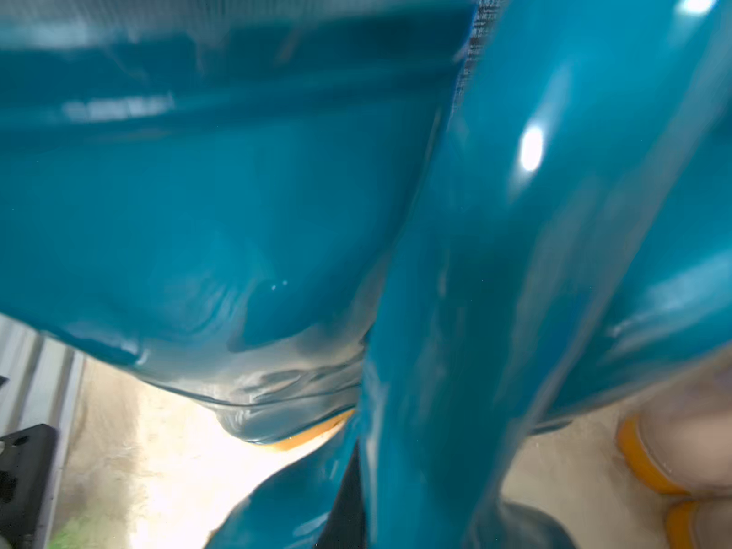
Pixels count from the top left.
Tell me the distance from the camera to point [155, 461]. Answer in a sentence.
Point [155, 461] sits about 26.7 cm away.
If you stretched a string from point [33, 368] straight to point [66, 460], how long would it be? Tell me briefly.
Straight line: 10.7 cm.
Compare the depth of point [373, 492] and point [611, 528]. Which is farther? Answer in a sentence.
Point [611, 528] is farther.
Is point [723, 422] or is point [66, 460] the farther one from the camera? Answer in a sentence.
The farther one is point [66, 460].
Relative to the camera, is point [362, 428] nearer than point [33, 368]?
yes
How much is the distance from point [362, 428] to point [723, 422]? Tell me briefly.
Around 28.1 cm.
